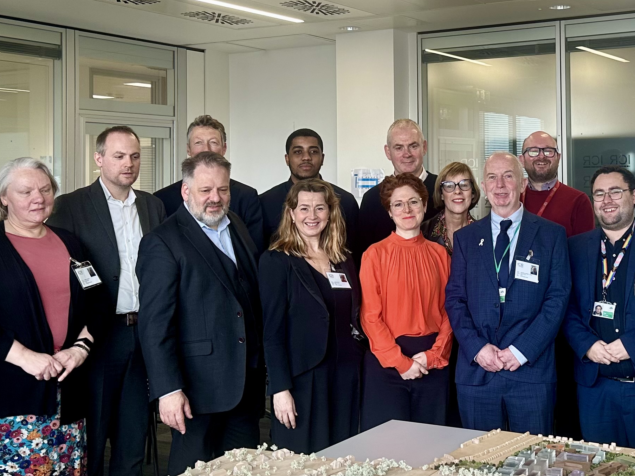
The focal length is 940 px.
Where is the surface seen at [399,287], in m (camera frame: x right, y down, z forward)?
(0.34, 0.20, 3.83)

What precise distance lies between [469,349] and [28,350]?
1.59 metres

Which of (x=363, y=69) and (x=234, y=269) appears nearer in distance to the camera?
(x=234, y=269)

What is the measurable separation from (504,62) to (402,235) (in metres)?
4.78

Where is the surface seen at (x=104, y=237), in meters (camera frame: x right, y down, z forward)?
(-0.89, -0.01, 4.15)

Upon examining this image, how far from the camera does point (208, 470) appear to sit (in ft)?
8.27

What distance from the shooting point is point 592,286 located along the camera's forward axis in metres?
3.61

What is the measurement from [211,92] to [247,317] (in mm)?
6233

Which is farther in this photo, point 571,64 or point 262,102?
point 262,102

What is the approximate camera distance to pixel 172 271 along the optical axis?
3679mm

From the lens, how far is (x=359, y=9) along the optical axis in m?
7.32

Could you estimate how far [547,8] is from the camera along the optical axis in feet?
23.8

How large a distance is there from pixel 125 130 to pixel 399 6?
354 cm

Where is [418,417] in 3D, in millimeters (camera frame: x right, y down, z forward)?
(414, 724, 3851)

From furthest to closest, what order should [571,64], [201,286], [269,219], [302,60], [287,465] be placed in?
[302,60]
[571,64]
[269,219]
[201,286]
[287,465]

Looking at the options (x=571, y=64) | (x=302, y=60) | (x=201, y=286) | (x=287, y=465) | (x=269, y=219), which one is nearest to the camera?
(x=287, y=465)

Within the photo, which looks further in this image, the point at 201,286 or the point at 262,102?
the point at 262,102

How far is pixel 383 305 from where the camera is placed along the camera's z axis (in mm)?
3870

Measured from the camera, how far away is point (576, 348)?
3617mm

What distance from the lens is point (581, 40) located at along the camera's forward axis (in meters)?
7.78

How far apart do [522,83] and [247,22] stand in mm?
2472

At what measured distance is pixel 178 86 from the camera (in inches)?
375

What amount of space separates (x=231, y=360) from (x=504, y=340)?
1064 mm
